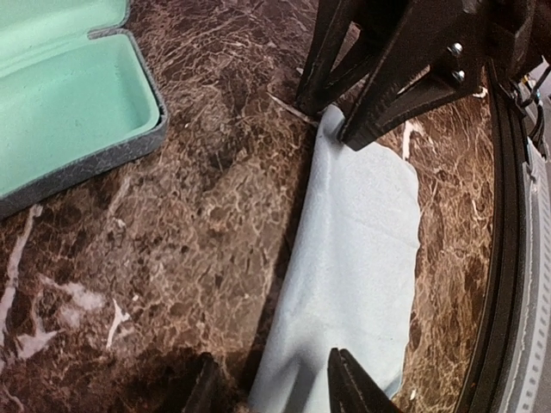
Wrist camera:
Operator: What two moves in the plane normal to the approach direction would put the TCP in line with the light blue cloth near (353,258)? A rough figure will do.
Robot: right: 4 centimetres and up: 2 centimetres
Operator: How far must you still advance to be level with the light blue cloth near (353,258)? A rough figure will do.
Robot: roughly 4 centimetres
